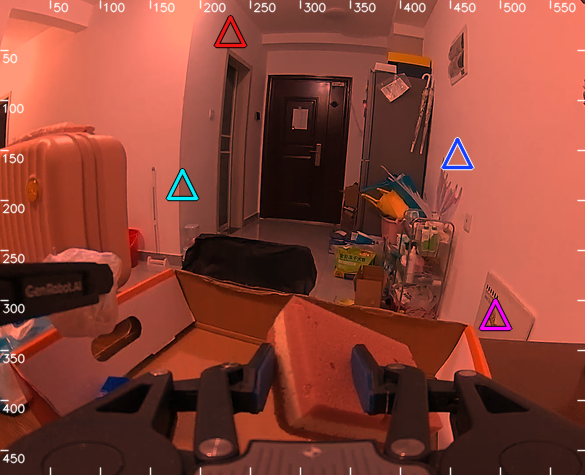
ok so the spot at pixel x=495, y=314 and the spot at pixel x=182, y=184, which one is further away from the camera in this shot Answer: spot at pixel x=182, y=184
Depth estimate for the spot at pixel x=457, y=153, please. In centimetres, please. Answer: 176
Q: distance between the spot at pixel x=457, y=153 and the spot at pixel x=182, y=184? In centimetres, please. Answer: 210
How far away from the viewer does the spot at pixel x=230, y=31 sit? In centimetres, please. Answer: 297
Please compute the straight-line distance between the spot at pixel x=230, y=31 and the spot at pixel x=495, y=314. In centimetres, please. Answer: 348
